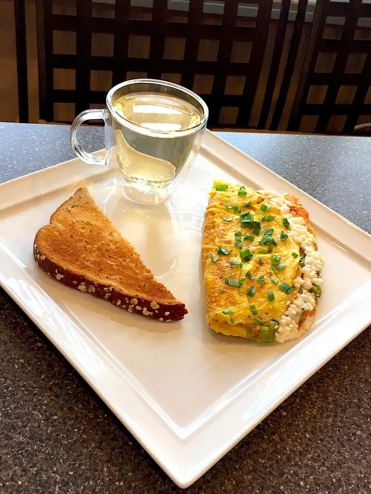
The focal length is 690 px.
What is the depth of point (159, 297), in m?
0.52
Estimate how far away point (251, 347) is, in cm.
50.5
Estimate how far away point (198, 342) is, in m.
0.50
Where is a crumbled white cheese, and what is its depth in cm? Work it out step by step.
Location: (305, 271)
Endpoints: (287, 194), (302, 334)
Size in the image = √((302 − 287)² + (334 − 194)²) = 141 px
Actual size ≈ 11.3 cm
Distance = focal length × actual size / size in the image = 690 × 11.3 / 141 = 55.3 cm
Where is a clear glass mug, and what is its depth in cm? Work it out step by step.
Location: (148, 135)
Endpoints: (122, 192), (176, 84)
Size in the image = √((176 − 122)² + (192 − 84)²) = 121 px
Actual size ≈ 10.8 cm
Distance = focal length × actual size / size in the image = 690 × 10.8 / 121 = 61.6 cm
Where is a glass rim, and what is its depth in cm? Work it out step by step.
Location: (151, 131)
Endpoints: (106, 101), (208, 117)
Size in the image = √((208 − 106)² + (117 − 101)²) = 103 px
Actual size ≈ 8.8 cm
Distance = focal length × actual size / size in the image = 690 × 8.8 / 103 = 59.0 cm
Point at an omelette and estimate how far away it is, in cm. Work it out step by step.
Location: (259, 264)
Endpoints: (243, 186), (274, 340)
Size in the image = √((274 − 243)² + (340 − 186)²) = 157 px
Actual size ≈ 12.6 cm
Distance = focal length × actual size / size in the image = 690 × 12.6 / 157 = 55.4 cm
